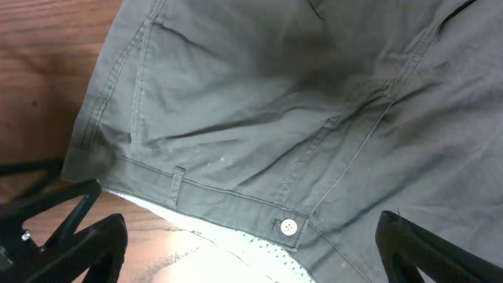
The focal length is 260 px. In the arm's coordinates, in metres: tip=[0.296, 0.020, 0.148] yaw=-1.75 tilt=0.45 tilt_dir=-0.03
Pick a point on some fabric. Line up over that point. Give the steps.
Fabric: pixel (318, 104)
Going straight down, the gripper lands at: (261, 178)
Error right in the image ≈ 0.055 m
Error up in the image ≈ 0.073 m
Image right, in the arm's axes = (cos(yaw), sin(yaw)) = (cos(-1.75), sin(-1.75)) = (-0.178, -0.984)
Image up, in the arm's axes = (-sin(yaw), cos(yaw)) = (0.984, -0.178)
Move = error right * image right + error up * image up = 0.055 * (-0.178, -0.984) + 0.073 * (0.984, -0.178) = (0.062, -0.067) m
New position = tip + move = (0.296, 0.020) + (0.062, -0.067) = (0.358, -0.047) m
Distance to move = sqrt(0.062^2 + (-0.067)^2) = 0.091 m
Already lined up (within 0.02 m)? 0.091 >= 0.02, so no
